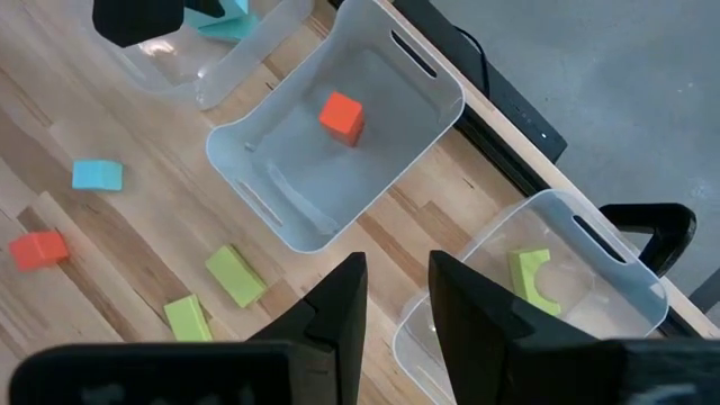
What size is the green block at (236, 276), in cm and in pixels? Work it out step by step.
True span ≈ 6.3 cm
Edge pixels: (216, 253), (256, 299)
Span in the image = √((256 − 216)² + (299 − 253)²) = 61 px
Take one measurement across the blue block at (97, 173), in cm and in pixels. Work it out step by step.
True span ≈ 3.0 cm
Edge pixels: (97, 160), (97, 189)
Span in the image = 189 − 160 = 29 px
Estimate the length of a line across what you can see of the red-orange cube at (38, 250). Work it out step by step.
True span ≈ 3.6 cm
Edge pixels: (33, 233), (44, 266)
Span in the image = √((44 − 33)² + (266 − 233)²) = 35 px
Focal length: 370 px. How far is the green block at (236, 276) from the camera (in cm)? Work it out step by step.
Distance = focal length × true span ÷ span in the image = 370 × 6.3 ÷ 61 = 38.2 cm
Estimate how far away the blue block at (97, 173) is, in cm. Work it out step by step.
Distance = focal length × true span ÷ span in the image = 370 × 3.0 ÷ 29 = 38.3 cm
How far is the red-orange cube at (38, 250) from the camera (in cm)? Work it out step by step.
Distance = focal length × true span ÷ span in the image = 370 × 3.6 ÷ 35 = 38.1 cm
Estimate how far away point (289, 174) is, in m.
0.392
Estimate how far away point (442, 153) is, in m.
0.383
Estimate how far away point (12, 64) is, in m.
0.411
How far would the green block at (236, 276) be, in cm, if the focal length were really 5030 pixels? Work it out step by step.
Distance = focal length × true span ÷ span in the image = 5030 × 6.3 ÷ 61 = 519.5 cm
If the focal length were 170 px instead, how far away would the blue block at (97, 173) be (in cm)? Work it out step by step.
Distance = focal length × true span ÷ span in the image = 170 × 3.0 ÷ 29 = 17.6 cm
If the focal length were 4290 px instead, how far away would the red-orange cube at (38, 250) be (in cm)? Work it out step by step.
Distance = focal length × true span ÷ span in the image = 4290 × 3.6 ÷ 35 = 441.3 cm
